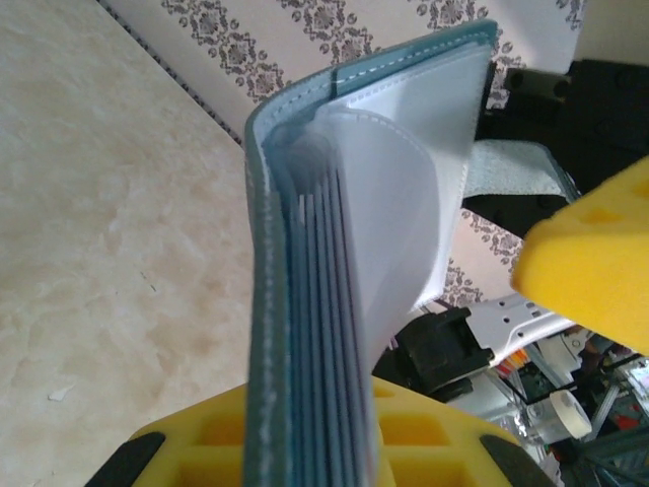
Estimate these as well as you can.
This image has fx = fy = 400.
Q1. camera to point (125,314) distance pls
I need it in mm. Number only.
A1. 310

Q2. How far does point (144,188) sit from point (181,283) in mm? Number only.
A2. 112

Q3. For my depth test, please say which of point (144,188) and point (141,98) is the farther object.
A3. point (141,98)

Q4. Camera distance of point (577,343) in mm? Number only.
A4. 1216

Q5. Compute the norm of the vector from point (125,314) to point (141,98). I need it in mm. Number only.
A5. 304

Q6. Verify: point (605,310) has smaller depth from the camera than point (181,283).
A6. Yep

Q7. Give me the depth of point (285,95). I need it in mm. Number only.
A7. 63

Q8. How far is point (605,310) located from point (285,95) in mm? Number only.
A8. 73

